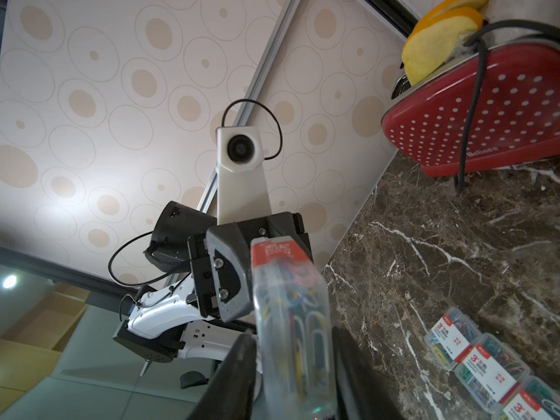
**How far is the surface at column 149, row 112 from where the picture was taken in inches? Answer in a sentence.**
It's 24.4 inches away.

**Tell me: the surface at column 238, row 310 or the surface at column 455, row 231, which is nearer the camera? Answer in a sentence.**
The surface at column 238, row 310 is the nearer one.

**What is the distance between the surface at column 543, row 289 and the surface at column 149, row 112, measured point to point in inches? Tell me briefly.**
Somewhere around 31.9 inches.

**For this photo, is the surface at column 321, row 31 or the surface at column 543, row 289 closer to the camera? Tell me briefly.**
Closer: the surface at column 543, row 289

